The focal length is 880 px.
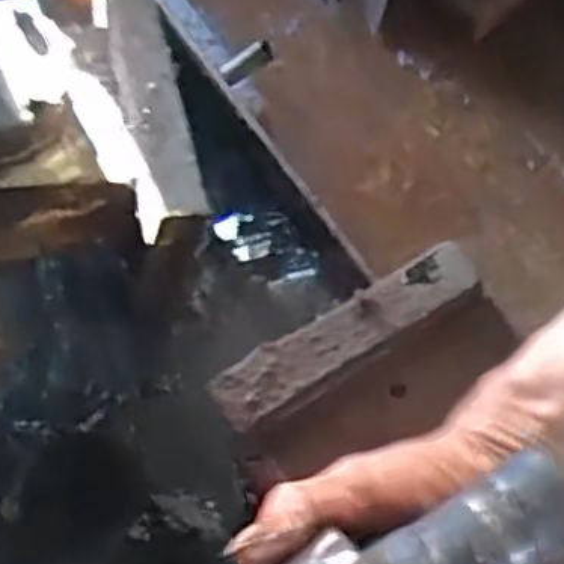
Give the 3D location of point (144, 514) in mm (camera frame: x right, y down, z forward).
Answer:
(-101, 173, 664)

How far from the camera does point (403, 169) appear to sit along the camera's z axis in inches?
53.51

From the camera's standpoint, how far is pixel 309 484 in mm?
308

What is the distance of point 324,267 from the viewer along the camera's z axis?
29.92 inches

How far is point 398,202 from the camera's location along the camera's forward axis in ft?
4.38

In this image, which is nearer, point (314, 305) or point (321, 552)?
point (321, 552)

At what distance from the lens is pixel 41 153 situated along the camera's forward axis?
628 mm

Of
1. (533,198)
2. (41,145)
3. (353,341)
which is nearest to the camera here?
(353,341)

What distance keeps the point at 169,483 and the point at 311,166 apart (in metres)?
0.73

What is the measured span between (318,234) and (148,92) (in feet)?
0.63

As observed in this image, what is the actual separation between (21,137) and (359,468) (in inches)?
15.30

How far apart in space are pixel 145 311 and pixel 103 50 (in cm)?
21.6

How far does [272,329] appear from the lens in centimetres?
75.0

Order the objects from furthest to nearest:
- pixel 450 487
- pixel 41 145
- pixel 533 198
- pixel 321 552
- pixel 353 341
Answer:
pixel 533 198, pixel 41 145, pixel 353 341, pixel 450 487, pixel 321 552

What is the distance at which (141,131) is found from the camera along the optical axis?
2.152 ft

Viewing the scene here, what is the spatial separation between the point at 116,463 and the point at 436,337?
324mm

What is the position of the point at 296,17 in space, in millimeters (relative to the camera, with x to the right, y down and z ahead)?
(28, -480, 1604)

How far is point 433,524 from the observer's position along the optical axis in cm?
28.9

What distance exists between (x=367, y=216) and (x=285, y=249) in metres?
0.56

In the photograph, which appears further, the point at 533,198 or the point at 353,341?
the point at 533,198

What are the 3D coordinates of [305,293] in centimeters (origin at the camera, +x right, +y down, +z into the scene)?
(2.1, 1.0, 75.6)

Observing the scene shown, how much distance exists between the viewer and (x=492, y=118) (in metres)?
1.39

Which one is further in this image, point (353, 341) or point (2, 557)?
point (2, 557)
